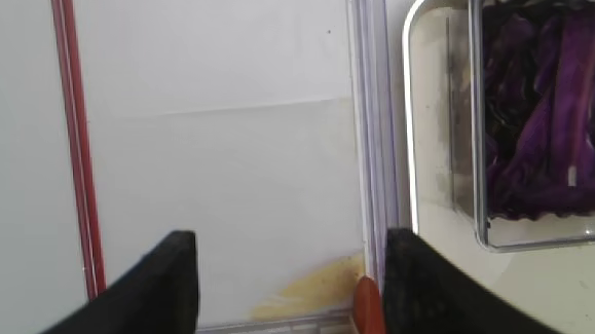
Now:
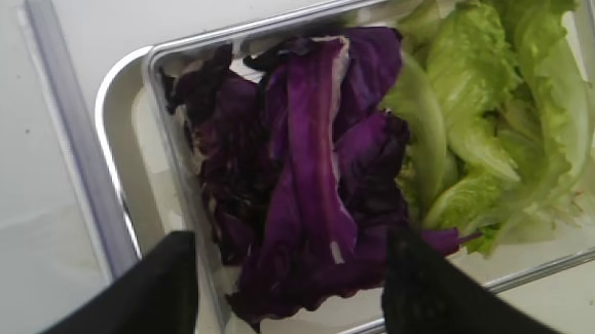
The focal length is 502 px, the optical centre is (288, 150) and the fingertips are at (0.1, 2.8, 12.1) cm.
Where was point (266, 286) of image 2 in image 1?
[503, 191]
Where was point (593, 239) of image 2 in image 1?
out of view
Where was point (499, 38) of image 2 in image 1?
out of view
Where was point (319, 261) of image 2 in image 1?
[549, 182]
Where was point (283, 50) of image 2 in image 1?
[559, 3]
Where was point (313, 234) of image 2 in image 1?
[554, 158]
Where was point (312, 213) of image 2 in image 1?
[561, 140]
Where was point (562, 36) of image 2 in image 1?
out of view
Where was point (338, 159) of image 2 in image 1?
[592, 101]
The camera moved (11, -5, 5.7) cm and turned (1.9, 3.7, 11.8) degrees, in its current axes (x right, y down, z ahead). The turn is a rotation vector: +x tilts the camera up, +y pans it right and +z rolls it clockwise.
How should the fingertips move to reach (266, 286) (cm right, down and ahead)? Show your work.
Same point in image 1: (503, 191)
Lens distortion: small
With the camera's turn undone = (503, 191) rotated by (-1.9, -3.7, -11.8) degrees = (472, 166)
Shift in x = 472 - 266 = 206 px
Pixels from centre = 472 - 288 = 184 px
Depth = (focal length * move right - pixels from centre * move ahead) / shift = (502 * 11 - 184 * 5.7) / 206 = (5522 - 1048.8) / 206 = 4473.2 / 206 = 21.7 cm
Right of the camera = (x - centre x) * depth / focal length = (266 - 288) * 21.7 / 502 = -1.0 cm
Down from the camera = (y - centre y) * depth / focal length = (286 - 150) * 21.7 / 502 = 5.9 cm
Offset = (right, down, depth) - fingertips = (-1.0, 5.9, 21.7) - (0.1, 2.8, 12.1) = (-1.1, 3.1, 9.6) cm
Between the fingers? no
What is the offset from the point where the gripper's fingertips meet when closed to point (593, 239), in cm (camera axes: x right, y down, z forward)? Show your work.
Same point in image 1: out of view, so can't triangulate
Depth by eye ~ 26.1 cm
Right of the camera ~ 15.7 cm
Down from the camera ~ 4.6 cm
Offset = (right, down, depth) - fingertips = (15.7, 4.6, 26.1) - (0.1, 2.8, 12.1) = (15.6, 1.8, 14.0) cm
Between the fingers? no
